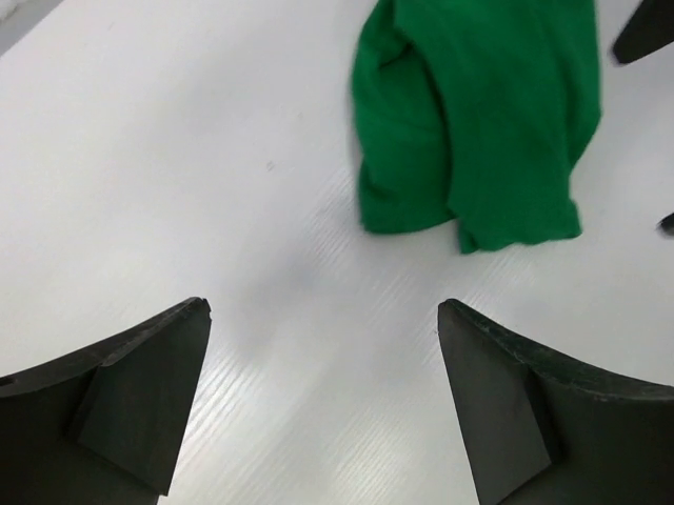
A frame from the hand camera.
How much do the fingers need to go left or right to get in line with the green cloth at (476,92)?
101 millimeters right
Approach-axis distance from fingertips to the green cloth, please.
187 millimeters
